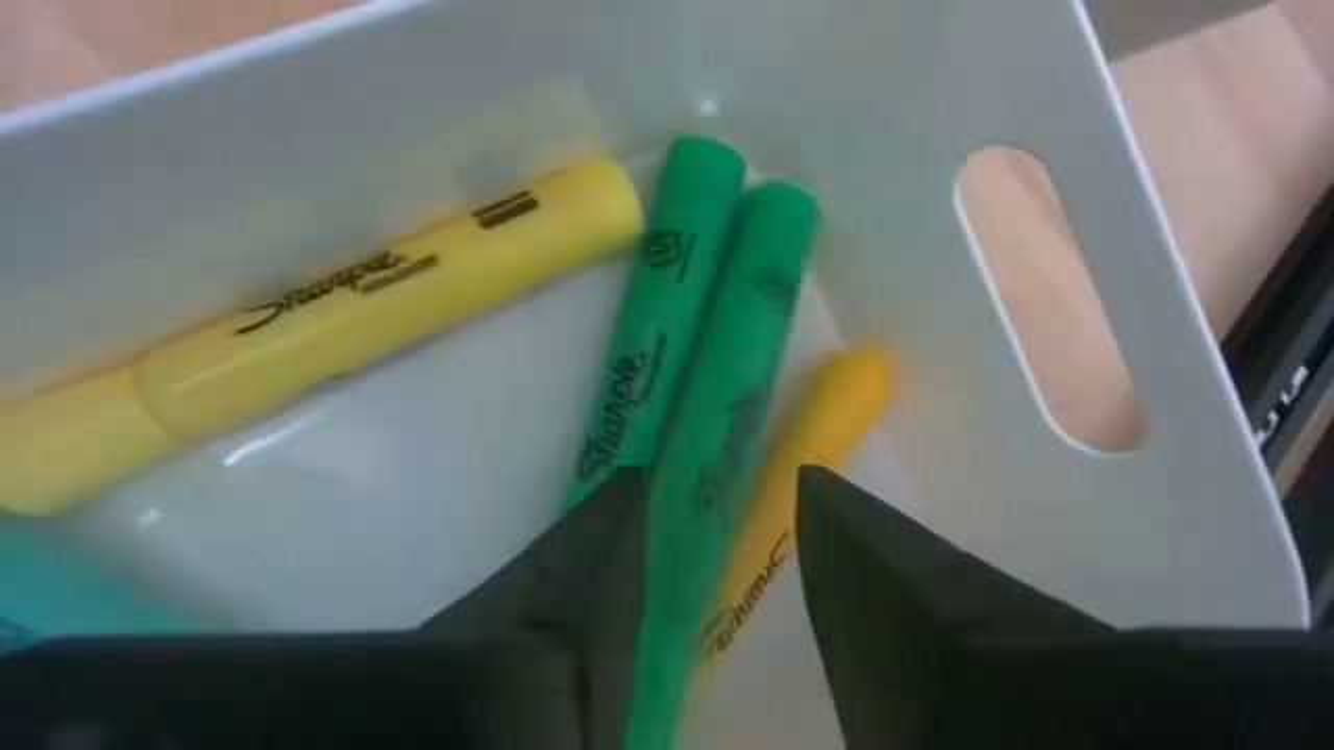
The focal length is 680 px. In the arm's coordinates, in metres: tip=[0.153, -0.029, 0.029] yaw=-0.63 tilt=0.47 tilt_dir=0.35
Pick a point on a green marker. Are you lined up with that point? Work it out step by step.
Green marker: at (745, 357)
Where the gripper would land: (671, 471)
Offset right in the picture: about 0.017 m
Offset up in the picture: about 0.023 m
Picture right, in the arm's axes = (cos(yaw), sin(yaw)) = (cos(-0.63), sin(-0.63)) = (0.808, -0.589)
Picture up, in the arm's axes = (-sin(yaw), cos(yaw)) = (0.589, 0.808)
Move = offset right * picture right + offset up * picture up = 0.017 * (0.808, -0.589) + 0.023 * (0.589, 0.808) = (0.027, 0.009) m
New position = tip + move = (0.153, -0.029) + (0.027, 0.009) = (0.180, -0.020) m
Distance to move = sqrt(0.027^2 + 0.009^2) = 0.028 m
Lined up (within 0.02 m)? 0.028 >= 0.02, so no
